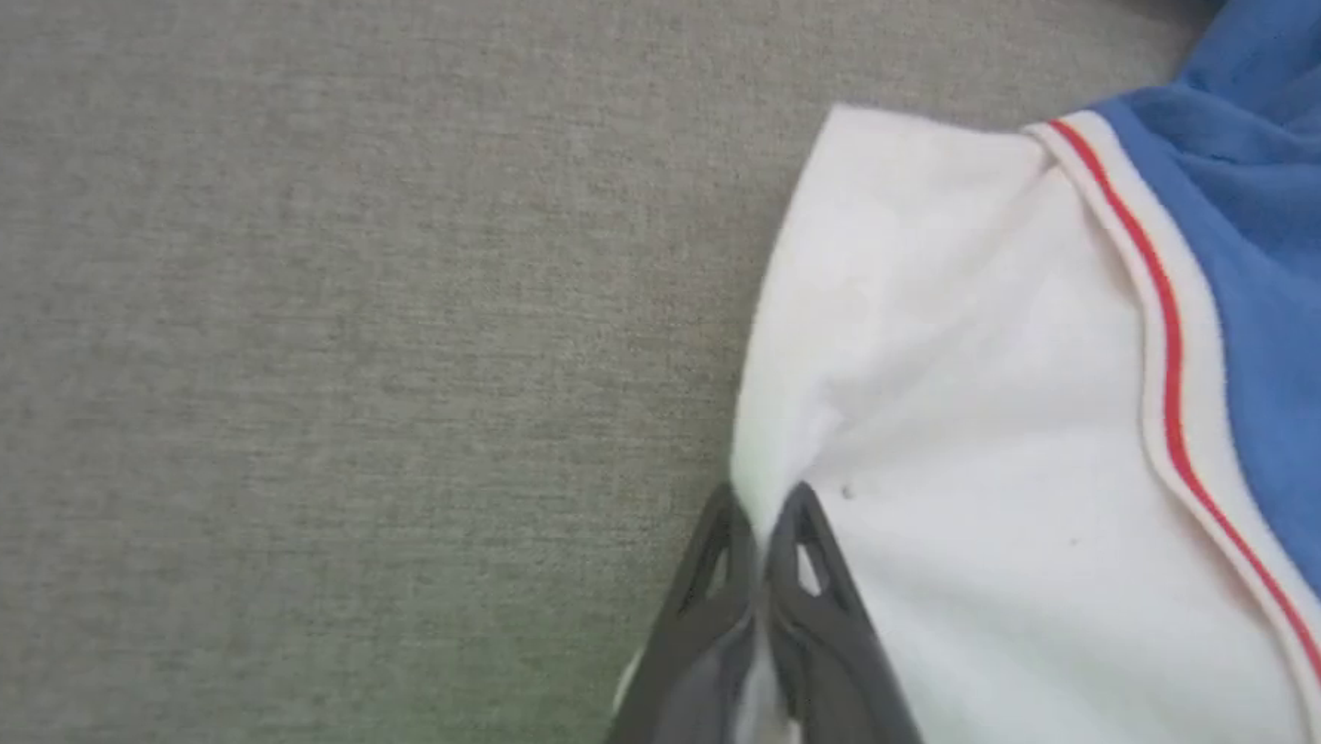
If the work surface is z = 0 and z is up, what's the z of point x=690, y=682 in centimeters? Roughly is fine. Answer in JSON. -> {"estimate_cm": 4}
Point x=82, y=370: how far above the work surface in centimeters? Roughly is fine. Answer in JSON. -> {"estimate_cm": 0}
